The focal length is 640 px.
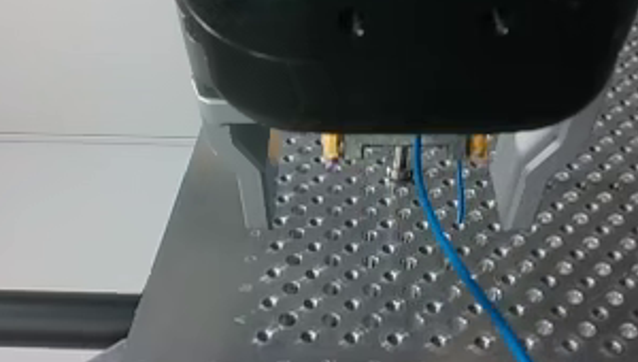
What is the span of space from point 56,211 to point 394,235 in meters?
1.259

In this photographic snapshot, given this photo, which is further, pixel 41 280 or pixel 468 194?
pixel 41 280

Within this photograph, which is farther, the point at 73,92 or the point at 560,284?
the point at 73,92

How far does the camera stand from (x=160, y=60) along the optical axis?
148.6cm

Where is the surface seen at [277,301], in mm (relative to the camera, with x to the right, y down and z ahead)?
(-20, 59, 318)

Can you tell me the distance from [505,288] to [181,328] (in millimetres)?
159

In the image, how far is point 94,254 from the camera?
4.447 feet

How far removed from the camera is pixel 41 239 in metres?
1.383

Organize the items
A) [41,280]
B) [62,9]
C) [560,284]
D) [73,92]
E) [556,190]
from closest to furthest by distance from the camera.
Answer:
[560,284] < [556,190] < [41,280] < [62,9] < [73,92]

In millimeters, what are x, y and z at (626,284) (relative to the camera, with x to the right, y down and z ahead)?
(158, 53, 331)

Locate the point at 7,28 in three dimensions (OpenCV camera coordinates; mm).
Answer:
(-686, -336, 1445)

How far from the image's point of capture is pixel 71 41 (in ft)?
4.797

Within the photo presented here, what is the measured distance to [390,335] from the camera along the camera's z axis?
301 mm

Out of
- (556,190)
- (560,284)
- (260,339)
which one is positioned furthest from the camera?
(556,190)

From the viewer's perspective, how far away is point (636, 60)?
52.6 cm

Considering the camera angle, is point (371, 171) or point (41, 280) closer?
point (371, 171)

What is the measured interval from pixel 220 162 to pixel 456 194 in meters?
0.148

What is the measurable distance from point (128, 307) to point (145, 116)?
1.298m

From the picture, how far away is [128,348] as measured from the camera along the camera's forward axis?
0.295 meters

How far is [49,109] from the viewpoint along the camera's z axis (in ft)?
5.193

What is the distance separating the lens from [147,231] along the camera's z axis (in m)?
1.413

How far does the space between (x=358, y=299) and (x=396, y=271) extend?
28 mm

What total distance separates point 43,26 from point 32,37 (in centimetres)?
4.0
